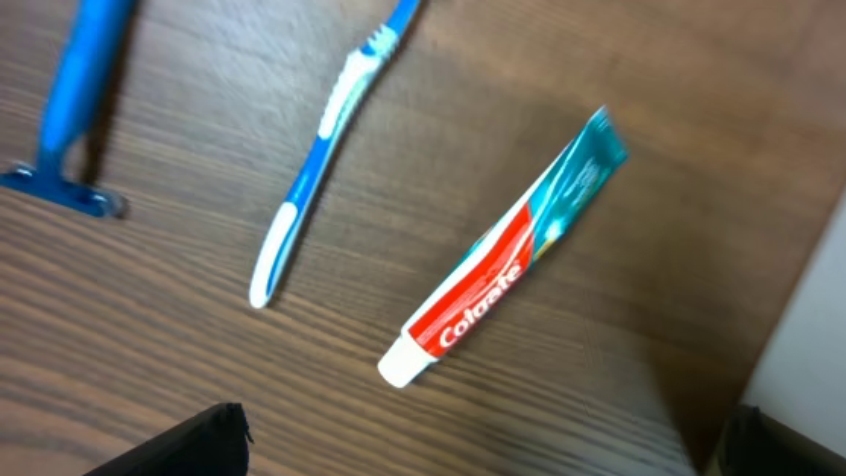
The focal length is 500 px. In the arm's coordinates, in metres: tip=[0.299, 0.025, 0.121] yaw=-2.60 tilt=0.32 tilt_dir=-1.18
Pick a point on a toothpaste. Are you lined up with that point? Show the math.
Toothpaste: at (501, 276)
Going straight down, the gripper lands at: (471, 299)
Error right in the image ≈ 0.013 m
Error up in the image ≈ 0.010 m
Image right, in the arm's axes = (cos(yaw), sin(yaw)) = (cos(-2.60), sin(-2.60)) = (-0.857, -0.516)
Image up, in the arm's axes = (-sin(yaw), cos(yaw)) = (0.516, -0.857)
Move = error right × image right + error up × image up = 0.013 × (-0.857, -0.516) + 0.010 × (0.516, -0.857) = (-0.006, -0.015) m
New position = tip + move = (0.299, 0.025) + (-0.006, -0.015) = (0.293, 0.010) m
Distance to move = √((-0.006)² + (-0.015)²) = 0.016 m
Lined up (within 0.02 m)? 0.016 < 0.02, so yes
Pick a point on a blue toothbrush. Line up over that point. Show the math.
Blue toothbrush: at (328, 146)
Going straight down, the gripper lands at: (471, 299)
Error right in the image ≈ -0.058 m
Error up in the image ≈ 0.062 m
Image right, in the arm's axes = (cos(yaw), sin(yaw)) = (cos(-2.60), sin(-2.60)) = (-0.857, -0.516)
Image up, in the arm's axes = (-sin(yaw), cos(yaw)) = (0.516, -0.857)
Move = error right × image right + error up × image up = -0.058 × (-0.857, -0.516) + 0.062 × (0.516, -0.857) = (0.082, -0.023) m
New position = tip + move = (0.299, 0.025) + (0.082, -0.023) = (0.381, 0.002) m
Distance to move = √(0.082² + (-0.023)²) = 0.085 m
Lined up to begin with (within 0.02 m)? 0.085 ≥ 0.02, so no
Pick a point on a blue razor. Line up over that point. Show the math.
Blue razor: at (76, 102)
Going straight down, the gripper lands at: (471, 299)
Error right in the image ≈ -0.153 m
Error up in the image ≈ 0.078 m
Image right, in the arm's axes = (cos(yaw), sin(yaw)) = (cos(-2.60), sin(-2.60)) = (-0.857, -0.516)
Image up, in the arm's axes = (-sin(yaw), cos(yaw)) = (0.516, -0.857)
Move = error right × image right + error up × image up = -0.153 × (-0.857, -0.516) + 0.078 × (0.516, -0.857) = (0.171, 0.012) m
New position = tip + move = (0.299, 0.025) + (0.171, 0.012) = (0.470, 0.037) m
Distance to move = √(0.171² + 0.012²) = 0.171 m
Lined up to begin with (within 0.02 m)? 0.171 ≥ 0.02, so no
